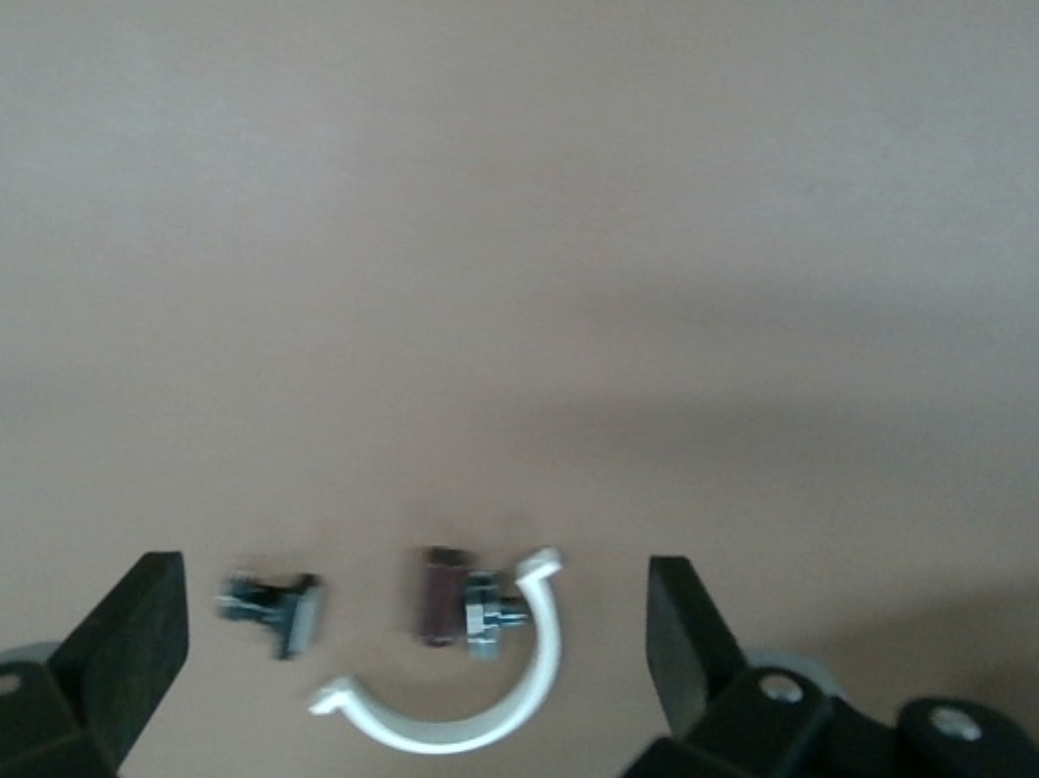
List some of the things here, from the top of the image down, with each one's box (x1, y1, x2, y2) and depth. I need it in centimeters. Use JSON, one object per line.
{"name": "white curved plastic handle", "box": [309, 548, 562, 756], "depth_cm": 55.1}
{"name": "metal bolt", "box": [465, 572, 532, 661], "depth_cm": 53.9}
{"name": "metal bolt", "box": [216, 574, 323, 661], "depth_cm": 53.0}

